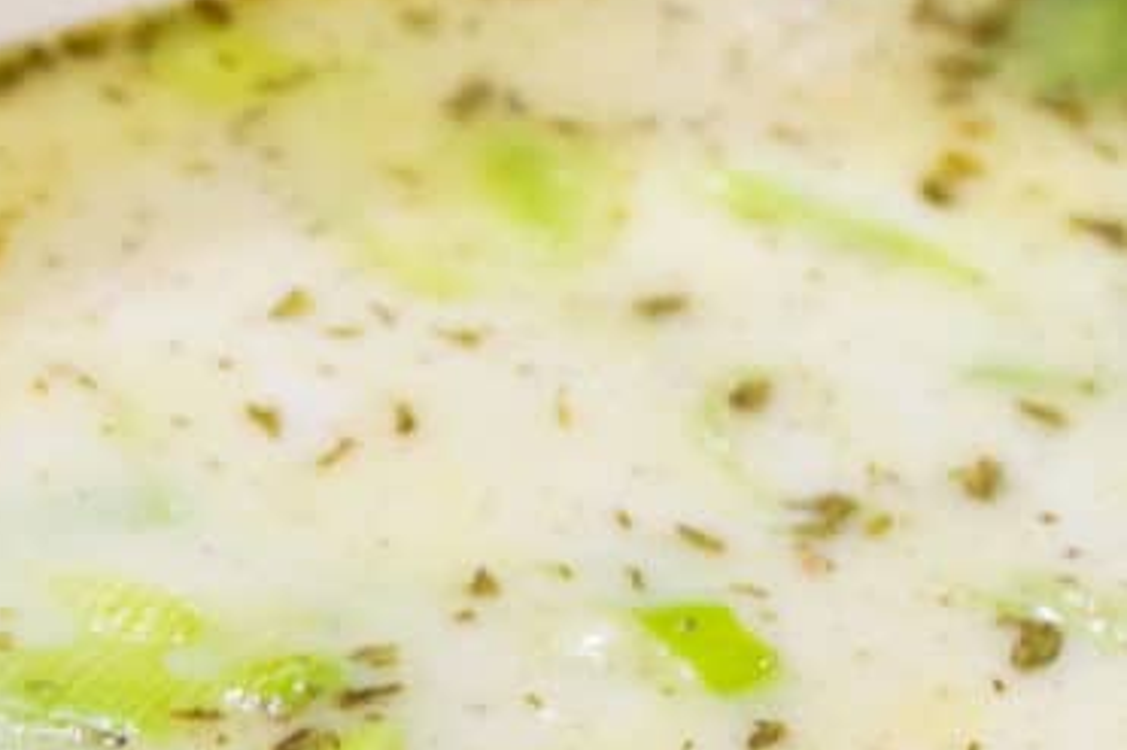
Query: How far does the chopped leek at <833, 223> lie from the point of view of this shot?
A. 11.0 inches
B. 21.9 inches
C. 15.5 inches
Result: B.
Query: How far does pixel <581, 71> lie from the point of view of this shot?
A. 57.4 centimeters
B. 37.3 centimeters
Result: A.
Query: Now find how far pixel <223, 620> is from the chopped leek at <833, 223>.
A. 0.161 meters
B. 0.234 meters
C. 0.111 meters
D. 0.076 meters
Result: D.
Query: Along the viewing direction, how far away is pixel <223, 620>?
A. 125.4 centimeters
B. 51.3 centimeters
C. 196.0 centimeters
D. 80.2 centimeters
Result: B.
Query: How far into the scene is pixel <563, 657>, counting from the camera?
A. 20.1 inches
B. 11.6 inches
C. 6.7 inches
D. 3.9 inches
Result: A.
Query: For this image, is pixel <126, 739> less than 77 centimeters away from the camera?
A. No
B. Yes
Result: B.
